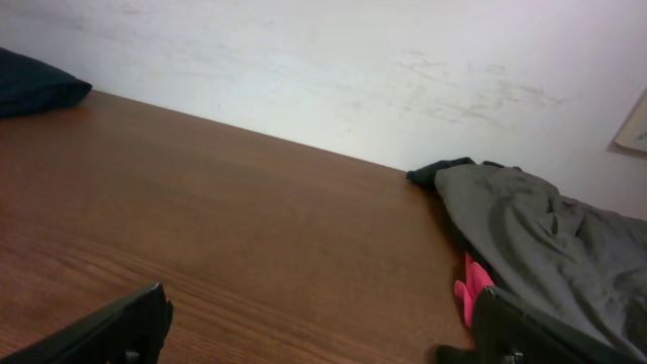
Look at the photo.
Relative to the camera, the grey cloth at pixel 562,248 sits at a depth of 38.4 centimetres.
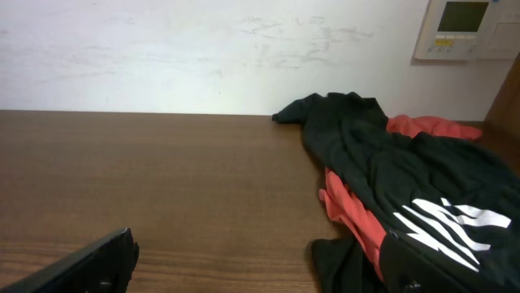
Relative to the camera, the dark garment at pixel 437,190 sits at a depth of 33.9 centimetres.
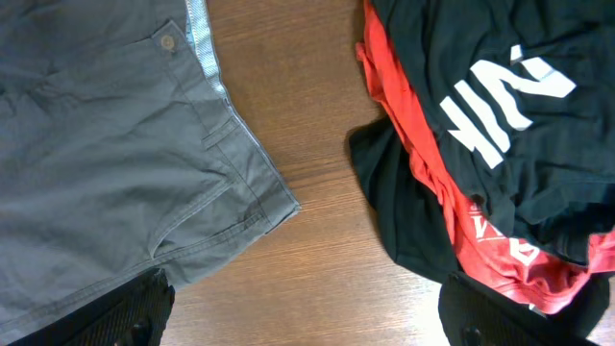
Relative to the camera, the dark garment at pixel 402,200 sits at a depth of 32.9 centimetres.
